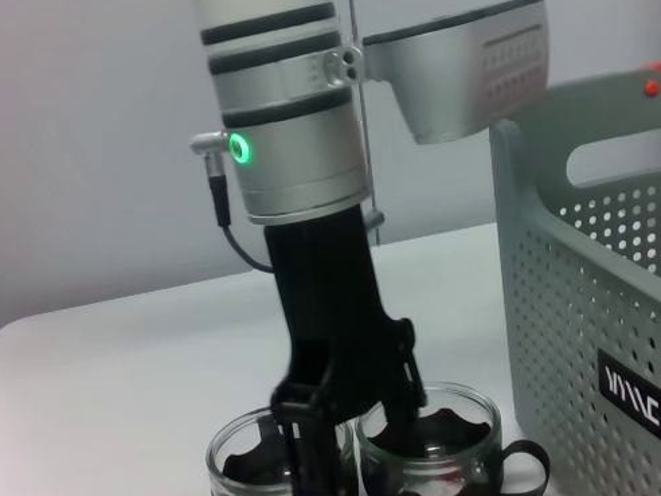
line length the surface at (215, 4) to the surface at (284, 277) ... 12.0 cm.
the surface at (513, 222) range from camera ... 40.8 cm.
the surface at (571, 196) depth value ... 47.6 cm.
the surface at (472, 221) → the surface at (571, 196) length ... 34.2 cm.
the surface at (472, 221) behind the surface at (215, 4) (depth) ... 48.7 cm.
sensor-to-surface at (284, 277) distance ... 36.8 cm.
